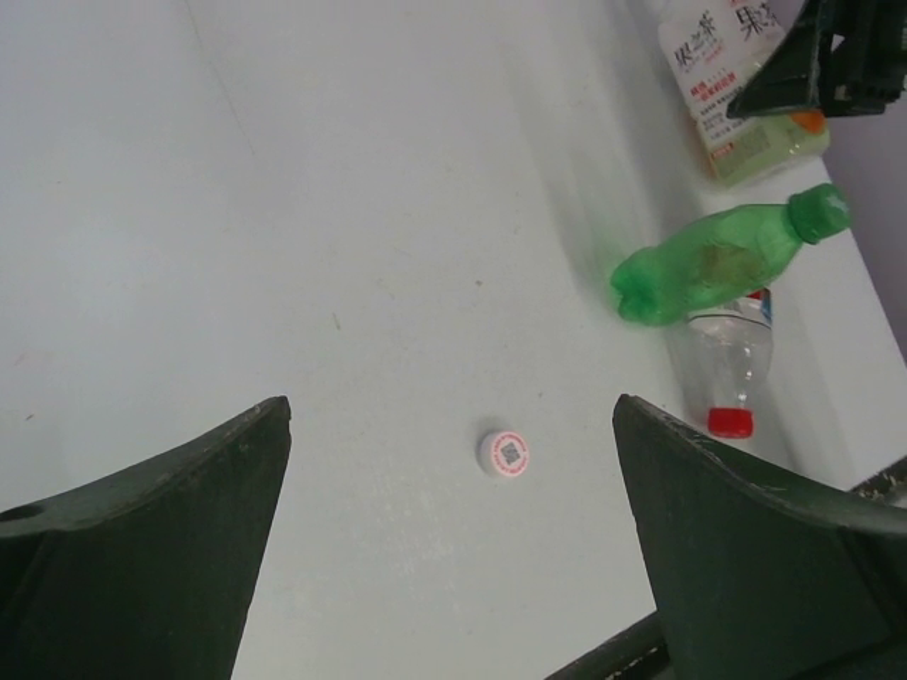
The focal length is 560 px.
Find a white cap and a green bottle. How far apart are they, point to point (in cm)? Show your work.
White cap: pixel (502, 452), depth ≈ 34.5 cm
Green bottle: pixel (734, 251), depth ≈ 34.0 cm
Offset across the image ≈ 19.0 cm
Depth offset = 34.5 - 34.0 = 0.5 cm
Straight-line distance = √(offset across the image² + depth offset²) = √(19.0² + 0.5²) = 19.0 cm
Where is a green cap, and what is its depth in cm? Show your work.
Pixel: (817, 211)
Edge pixels: (808, 190), (829, 235)
Size in pixels = √((829 - 808)² + (235 - 190)²) = 50 px
Actual size ≈ 2.8 cm
Distance from the camera = focal length · actual size / size in pixels = 560 · 2.8 / 50 = 31.4 cm
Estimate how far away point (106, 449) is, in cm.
25.6
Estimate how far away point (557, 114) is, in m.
0.459
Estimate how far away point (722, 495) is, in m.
0.090
